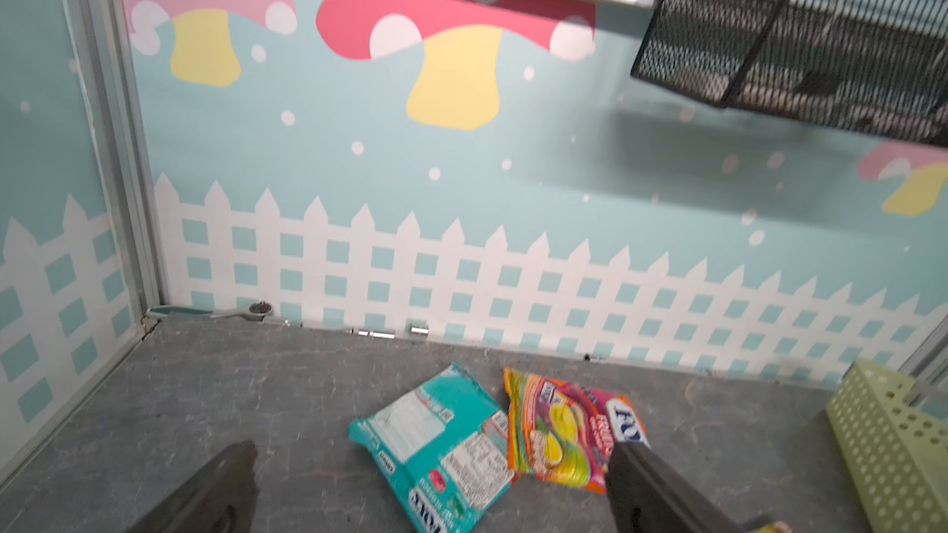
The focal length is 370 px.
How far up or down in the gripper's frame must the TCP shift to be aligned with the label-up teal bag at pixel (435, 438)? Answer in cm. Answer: down by 21.0 centimetres
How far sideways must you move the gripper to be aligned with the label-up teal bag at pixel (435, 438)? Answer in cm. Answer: right by 0.8 centimetres
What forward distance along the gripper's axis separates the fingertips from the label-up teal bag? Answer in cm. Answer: 17.5 centimetres
